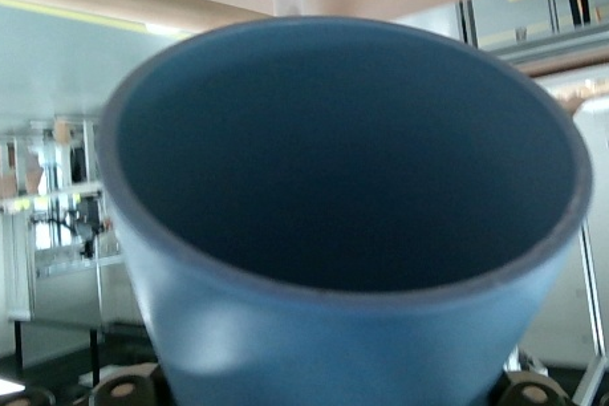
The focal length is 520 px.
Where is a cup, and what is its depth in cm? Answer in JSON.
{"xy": [338, 210], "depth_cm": 13.3}
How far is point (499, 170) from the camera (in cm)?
10.8
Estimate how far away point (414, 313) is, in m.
0.062
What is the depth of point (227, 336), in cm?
6.7
